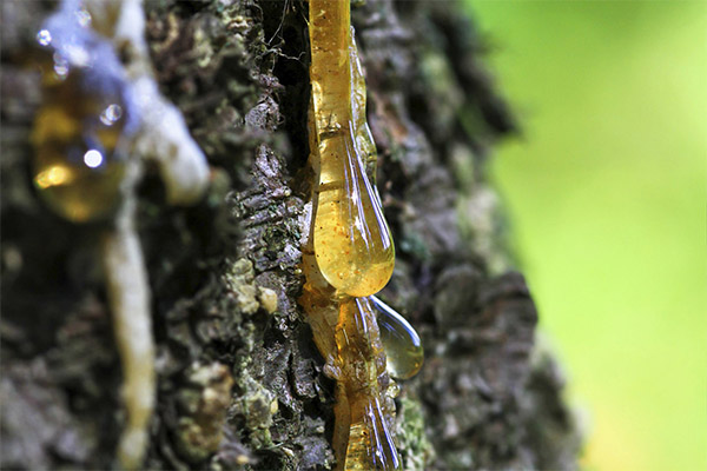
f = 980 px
Of the teardrop-shaped resin drop seen at [350, 223] and the small resin bead seen at [79, 127], nearest the camera position is the small resin bead.
Between the surface at [332, 60] and the surface at [15, 101], the one lying at greater depth is the surface at [332, 60].
The distance separating the small resin bead seen at [79, 127] and the teardrop-shaped resin drop seen at [350, 223] is roughly 3.7 cm.
From the lens, the surface at [137, 274] is about 10.0 cm away.
The camera is separated from the surface at [212, 134] by 10.7 cm.
Taking depth into account, the surface at [15, 101] and the surface at [212, 134] are 2.1 cm apart.
